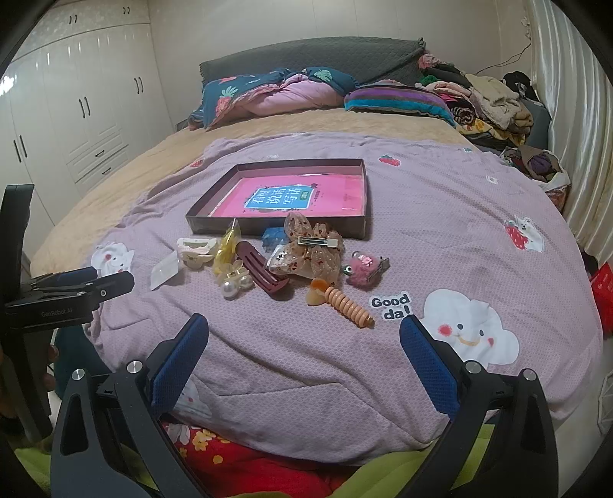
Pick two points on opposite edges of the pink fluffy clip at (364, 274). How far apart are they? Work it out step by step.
Physical size ≈ 3.8 cm
Endpoints: (361, 288), (369, 255)
Size in pixels = √((369 - 361)² + (288 - 255)²) = 34 px
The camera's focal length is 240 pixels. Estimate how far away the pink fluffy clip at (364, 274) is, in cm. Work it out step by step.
Distance = focal length · physical size / size in pixels = 240 · 3.8 / 34 = 26.8 cm
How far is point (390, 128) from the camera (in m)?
0.812
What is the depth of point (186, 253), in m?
0.324
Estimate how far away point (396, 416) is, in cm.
17.3
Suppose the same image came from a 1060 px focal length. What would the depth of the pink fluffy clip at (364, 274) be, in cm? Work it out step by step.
Distance = focal length · physical size / size in pixels = 1060 · 3.8 / 34 = 118.5 cm
